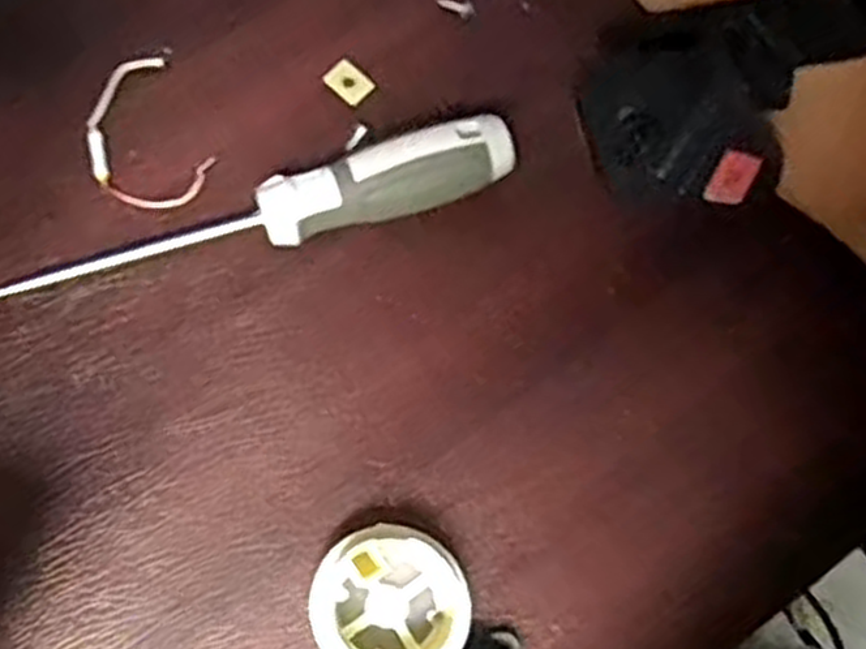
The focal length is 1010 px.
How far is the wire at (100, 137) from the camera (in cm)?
35.8
